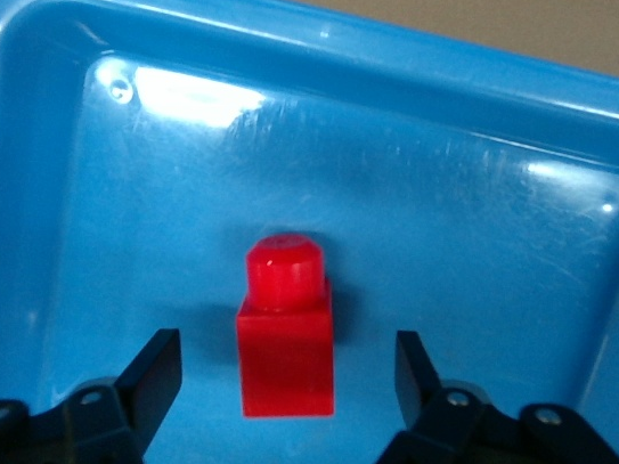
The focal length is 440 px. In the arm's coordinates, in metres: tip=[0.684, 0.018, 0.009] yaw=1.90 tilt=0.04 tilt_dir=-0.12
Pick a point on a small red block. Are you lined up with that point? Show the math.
Small red block: at (285, 317)
Going straight down, the gripper lands at: (287, 363)
Gap right in the picture ~ 0.001 m
Gap up in the picture ~ 0.026 m
Picture right, in the arm's axes = (cos(yaw), sin(yaw)) = (cos(1.90), sin(1.90)) = (-0.323, 0.946)
Picture up, in the arm's axes = (-sin(yaw), cos(yaw)) = (-0.946, -0.323)
Move = gap right * picture right + gap up * picture up = 0.001 * (-0.323, 0.946) + 0.026 * (-0.946, -0.323) = (-0.025, -0.007) m
Goal = tip + move = (0.684, 0.018) + (-0.025, -0.007) = (0.659, 0.011) m
Distance to move = sqrt((-0.025)**2 + (-0.007)**2) = 0.026 m
Lined up (within 0.02 m)? 0.026 >= 0.02, so no
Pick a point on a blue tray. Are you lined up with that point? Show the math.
Blue tray: at (481, 193)
Going straight down, the gripper lands at: (287, 363)
Gap right in the picture ~ 0.074 m
Gap up in the picture ~ 0.061 m
Picture right, in the arm's axes = (cos(yaw), sin(yaw)) = (cos(1.90), sin(1.90)) = (-0.323, 0.946)
Picture up, in the arm's axes = (-sin(yaw), cos(yaw)) = (-0.946, -0.323)
Move = gap right * picture right + gap up * picture up = 0.074 * (-0.323, 0.946) + 0.061 * (-0.946, -0.323) = (-0.082, 0.050) m
Goal = tip + move = (0.684, 0.018) + (-0.082, 0.050) = (0.602, 0.068) m
Distance to move = sqrt((-0.082)**2 + 0.050**2) = 0.096 m
Lined up (within 0.02 m)? 0.096 >= 0.02, so no
